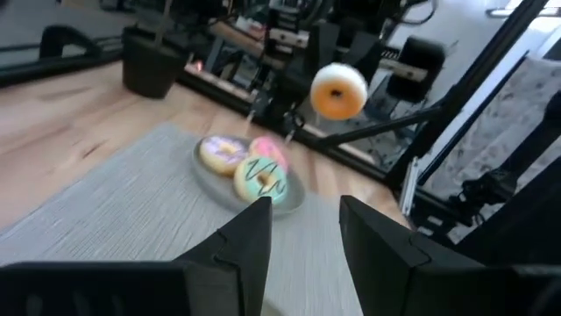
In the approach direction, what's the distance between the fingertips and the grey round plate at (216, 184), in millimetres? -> Roughly 273 mm
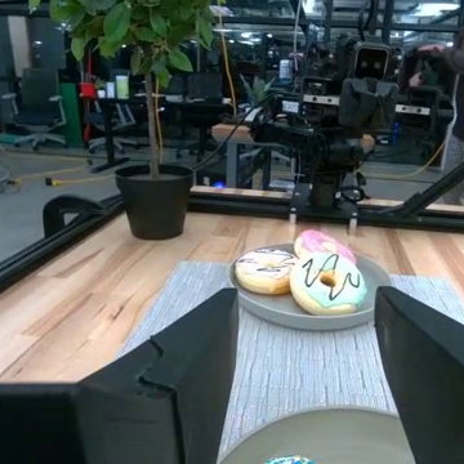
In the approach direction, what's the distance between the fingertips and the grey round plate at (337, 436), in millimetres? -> Roughly 127 mm
